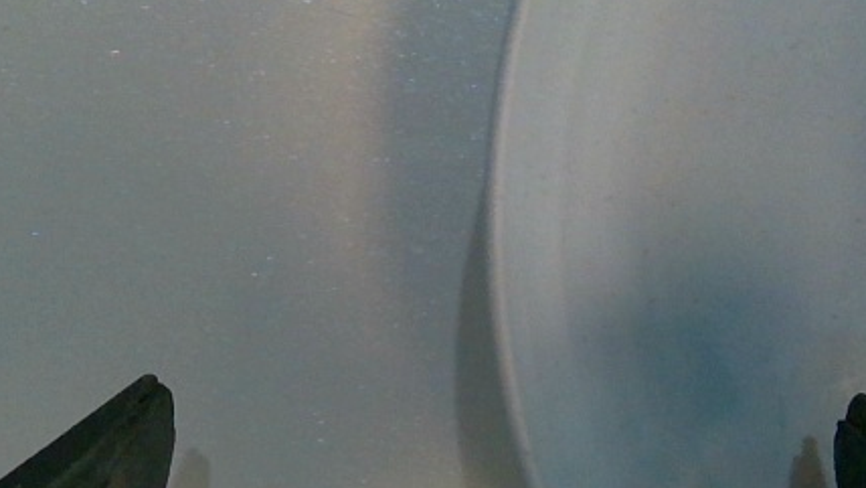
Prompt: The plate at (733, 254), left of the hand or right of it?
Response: right

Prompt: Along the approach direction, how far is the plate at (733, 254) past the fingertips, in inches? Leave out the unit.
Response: 0.8

